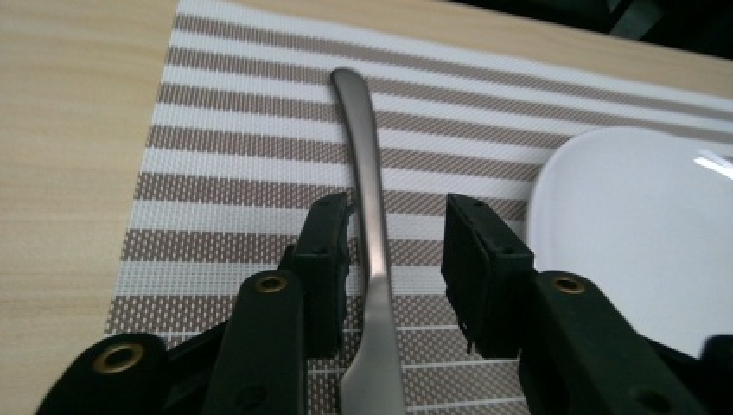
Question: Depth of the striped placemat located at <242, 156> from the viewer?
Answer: Roughly 0.150 m from the viewpoint.

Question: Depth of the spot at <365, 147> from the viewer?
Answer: Roughly 0.164 m from the viewpoint.

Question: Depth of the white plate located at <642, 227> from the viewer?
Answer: Roughly 0.181 m from the viewpoint.

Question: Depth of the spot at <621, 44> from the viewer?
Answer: Roughly 0.282 m from the viewpoint.

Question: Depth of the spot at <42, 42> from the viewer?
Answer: Roughly 0.153 m from the viewpoint.

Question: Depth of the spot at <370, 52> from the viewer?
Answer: Roughly 0.202 m from the viewpoint.

